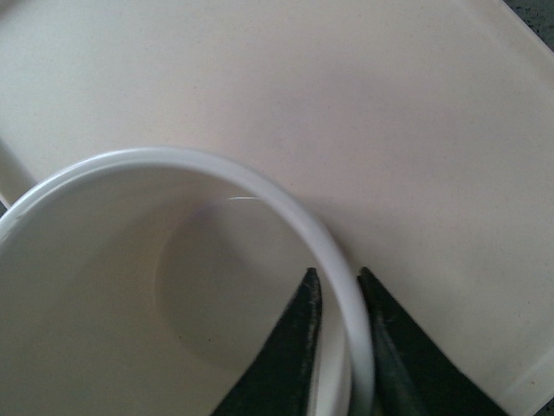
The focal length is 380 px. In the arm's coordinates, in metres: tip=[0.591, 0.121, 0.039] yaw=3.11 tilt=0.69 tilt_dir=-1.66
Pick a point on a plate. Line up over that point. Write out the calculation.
Plate: pixel (382, 103)
Going straight down, the gripper lands at: (337, 279)
Offset right in the picture ≈ 0.029 m
Offset up in the picture ≈ 0.075 m
Picture right, in the arm's axes = (cos(yaw), sin(yaw)) = (cos(3.11), sin(3.11)) = (-1.000, 0.032)
Picture up, in the arm's axes = (-sin(yaw), cos(yaw)) = (-0.032, -1.000)
Move = offset right * picture right + offset up * picture up = 0.029 * (-1.000, 0.032) + 0.075 * (-0.032, -1.000) = (-0.031, -0.074) m
Goal = tip + move = (0.591, 0.121) + (-0.031, -0.074) = (0.560, 0.047) m
Length of the move = sqrt((-0.031)^2 + (-0.074)^2) = 0.080 m
Lined up already (within 0.02 m)? 0.080 >= 0.02, so no
